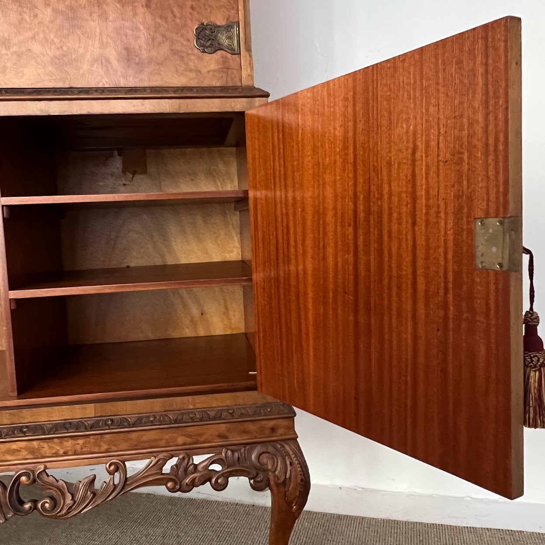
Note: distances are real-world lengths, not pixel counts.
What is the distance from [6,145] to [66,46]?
0.23 m

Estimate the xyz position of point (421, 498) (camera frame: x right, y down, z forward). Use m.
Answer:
(0.48, 0.74, 1.81)

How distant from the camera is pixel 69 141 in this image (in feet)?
4.61

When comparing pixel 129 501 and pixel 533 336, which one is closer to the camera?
pixel 533 336

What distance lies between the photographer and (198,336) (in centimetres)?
163

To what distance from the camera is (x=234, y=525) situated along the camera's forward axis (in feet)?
5.69

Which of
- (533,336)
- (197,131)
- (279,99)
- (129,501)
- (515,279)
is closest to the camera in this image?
(515,279)

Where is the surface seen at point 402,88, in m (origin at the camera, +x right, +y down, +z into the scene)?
(0.18, -0.26, 0.77)

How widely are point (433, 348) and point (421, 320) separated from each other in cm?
4

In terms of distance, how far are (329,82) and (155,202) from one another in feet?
2.63

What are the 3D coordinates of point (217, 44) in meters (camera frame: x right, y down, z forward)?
(-0.11, -0.44, 1.06)

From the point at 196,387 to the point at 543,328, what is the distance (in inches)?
41.8

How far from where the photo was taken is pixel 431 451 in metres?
0.80

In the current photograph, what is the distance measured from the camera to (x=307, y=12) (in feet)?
5.47

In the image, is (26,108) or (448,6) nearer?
(26,108)

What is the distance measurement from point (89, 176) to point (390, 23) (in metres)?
0.98

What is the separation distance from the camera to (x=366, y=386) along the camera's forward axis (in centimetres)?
89

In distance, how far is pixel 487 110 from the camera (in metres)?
0.68

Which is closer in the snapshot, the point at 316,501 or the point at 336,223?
the point at 336,223

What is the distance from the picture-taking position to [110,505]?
1.86 meters

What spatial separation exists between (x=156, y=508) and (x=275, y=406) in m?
0.94

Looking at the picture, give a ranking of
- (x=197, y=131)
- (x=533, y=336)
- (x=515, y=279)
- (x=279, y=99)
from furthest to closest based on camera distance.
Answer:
1. (x=197, y=131)
2. (x=279, y=99)
3. (x=533, y=336)
4. (x=515, y=279)

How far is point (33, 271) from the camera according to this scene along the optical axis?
4.10ft
